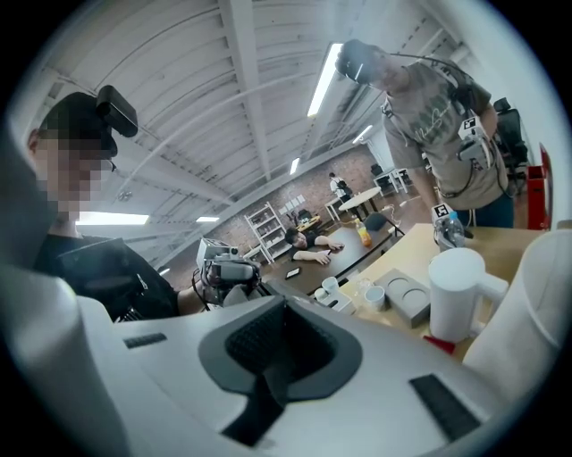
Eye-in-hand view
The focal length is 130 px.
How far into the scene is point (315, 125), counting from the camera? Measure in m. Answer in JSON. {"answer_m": 2.916}
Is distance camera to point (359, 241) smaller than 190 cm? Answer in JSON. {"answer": true}
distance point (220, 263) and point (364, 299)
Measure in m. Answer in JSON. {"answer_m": 0.593}
